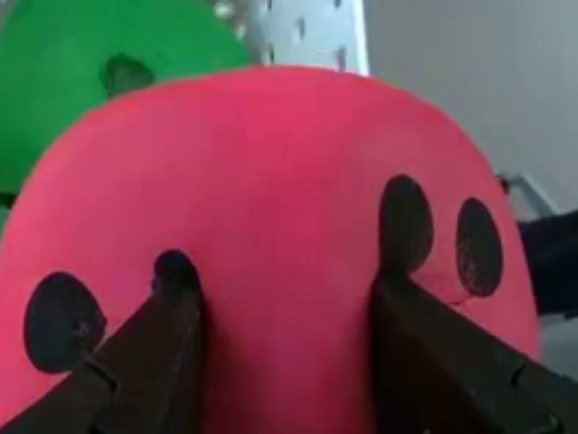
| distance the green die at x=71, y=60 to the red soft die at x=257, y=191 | 12.2 centimeters. |
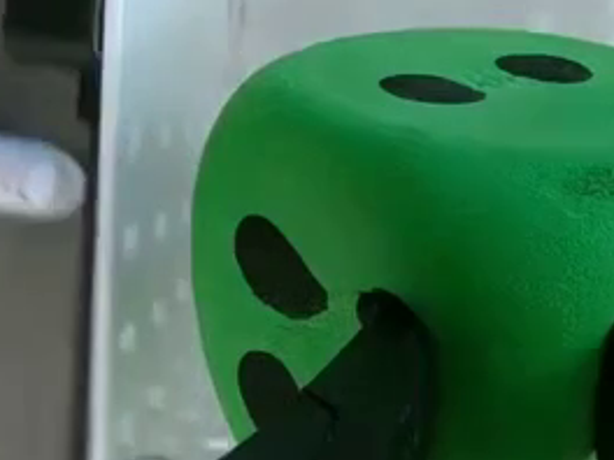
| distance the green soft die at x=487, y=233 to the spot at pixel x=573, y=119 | 2.7 centimeters. |
